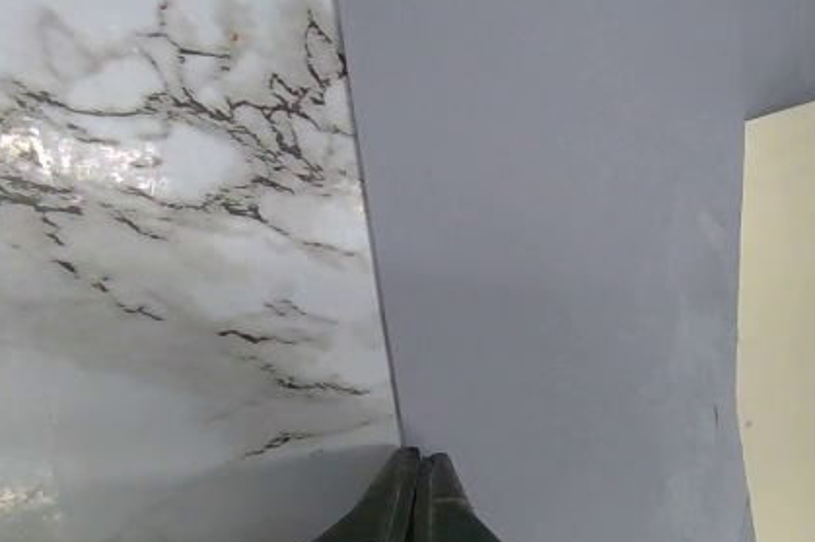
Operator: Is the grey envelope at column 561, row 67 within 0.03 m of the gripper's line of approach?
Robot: No
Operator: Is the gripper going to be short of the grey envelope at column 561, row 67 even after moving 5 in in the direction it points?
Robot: No
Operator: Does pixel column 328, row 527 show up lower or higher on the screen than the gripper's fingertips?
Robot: Lower
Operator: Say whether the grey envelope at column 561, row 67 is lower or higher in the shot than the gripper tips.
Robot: Higher
